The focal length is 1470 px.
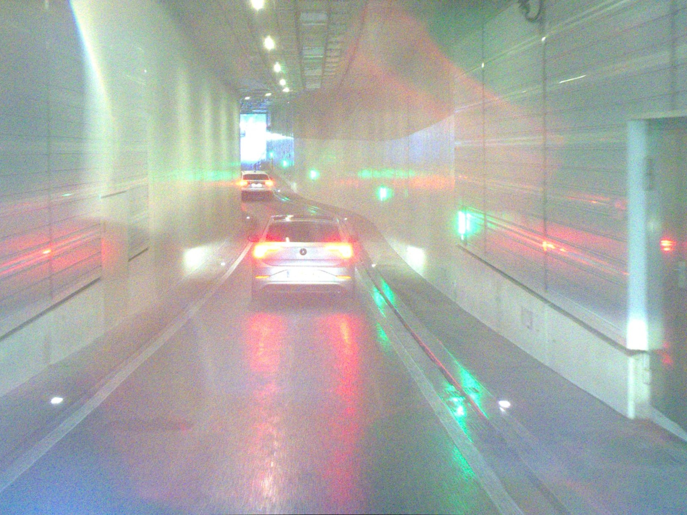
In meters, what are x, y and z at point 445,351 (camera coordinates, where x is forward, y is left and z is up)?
(16.61, -1.15, -1.05)

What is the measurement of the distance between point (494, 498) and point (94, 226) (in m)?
8.91

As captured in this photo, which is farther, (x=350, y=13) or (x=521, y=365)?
(x=350, y=13)

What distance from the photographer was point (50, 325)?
13.7 m

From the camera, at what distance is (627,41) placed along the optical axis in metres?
11.1

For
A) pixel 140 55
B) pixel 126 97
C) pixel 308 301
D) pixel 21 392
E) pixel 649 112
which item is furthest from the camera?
pixel 308 301

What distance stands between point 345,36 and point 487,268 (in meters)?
7.93

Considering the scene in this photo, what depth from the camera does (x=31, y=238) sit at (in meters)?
12.8

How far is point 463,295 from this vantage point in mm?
24226

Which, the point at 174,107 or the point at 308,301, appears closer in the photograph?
the point at 308,301

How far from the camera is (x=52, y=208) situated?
13.8 metres

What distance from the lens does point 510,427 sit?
10995mm

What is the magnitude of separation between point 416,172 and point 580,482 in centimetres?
2772

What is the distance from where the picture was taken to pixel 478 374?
1459 cm

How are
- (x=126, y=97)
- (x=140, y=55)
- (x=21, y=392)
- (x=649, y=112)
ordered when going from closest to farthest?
(x=649, y=112)
(x=21, y=392)
(x=126, y=97)
(x=140, y=55)

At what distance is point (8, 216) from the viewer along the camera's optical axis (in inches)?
470

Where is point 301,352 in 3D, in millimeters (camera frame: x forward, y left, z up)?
(23134, 657, -1484)

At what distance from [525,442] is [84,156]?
729cm

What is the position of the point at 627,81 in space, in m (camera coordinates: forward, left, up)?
(10.83, -2.09, 1.29)

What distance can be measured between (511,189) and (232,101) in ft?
81.3

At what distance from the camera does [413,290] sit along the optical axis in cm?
2739

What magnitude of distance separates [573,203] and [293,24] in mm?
13366

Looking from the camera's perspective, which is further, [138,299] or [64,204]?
[138,299]
